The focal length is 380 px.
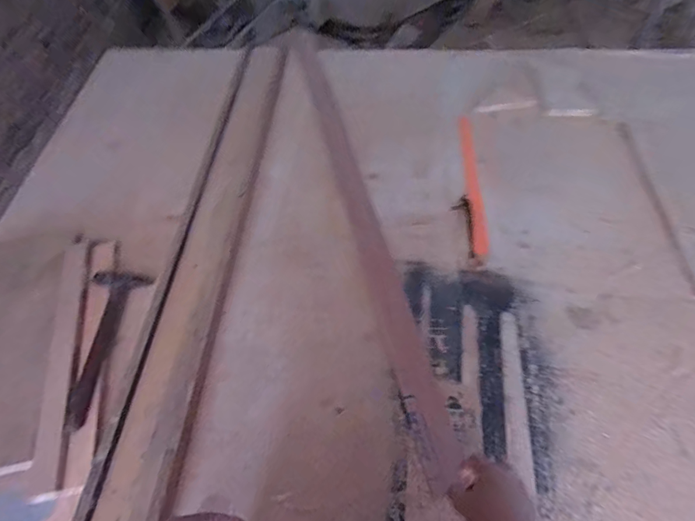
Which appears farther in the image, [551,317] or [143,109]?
[143,109]

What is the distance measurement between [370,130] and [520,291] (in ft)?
1.732

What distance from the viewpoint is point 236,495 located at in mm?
575

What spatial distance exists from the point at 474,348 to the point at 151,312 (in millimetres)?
588

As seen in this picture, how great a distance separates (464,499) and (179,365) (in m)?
0.481

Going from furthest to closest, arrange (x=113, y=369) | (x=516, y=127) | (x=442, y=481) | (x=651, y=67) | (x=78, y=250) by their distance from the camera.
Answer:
(x=651, y=67) → (x=516, y=127) → (x=78, y=250) → (x=113, y=369) → (x=442, y=481)

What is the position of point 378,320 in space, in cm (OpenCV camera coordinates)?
(5.7, 11.1, 70.5)

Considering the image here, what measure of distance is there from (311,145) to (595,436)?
81.7 centimetres

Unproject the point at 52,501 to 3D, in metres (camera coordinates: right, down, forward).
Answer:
(-0.430, 0.352, 0.560)

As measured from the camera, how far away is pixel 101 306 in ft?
2.307

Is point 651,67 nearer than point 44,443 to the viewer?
No

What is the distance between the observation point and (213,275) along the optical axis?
29.06 inches

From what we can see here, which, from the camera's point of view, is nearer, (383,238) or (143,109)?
(383,238)

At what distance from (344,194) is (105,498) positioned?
0.674 meters

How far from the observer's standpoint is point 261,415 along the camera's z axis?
63.0cm

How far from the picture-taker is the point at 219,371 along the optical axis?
658 millimetres

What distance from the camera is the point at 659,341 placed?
67.0cm

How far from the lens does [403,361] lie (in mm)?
665

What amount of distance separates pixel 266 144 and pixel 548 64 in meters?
0.841

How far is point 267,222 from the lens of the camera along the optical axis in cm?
80.2

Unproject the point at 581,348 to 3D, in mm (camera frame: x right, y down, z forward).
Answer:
(408, 153, 669)

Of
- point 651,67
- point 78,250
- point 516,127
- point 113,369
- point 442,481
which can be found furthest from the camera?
point 651,67

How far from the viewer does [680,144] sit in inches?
36.58
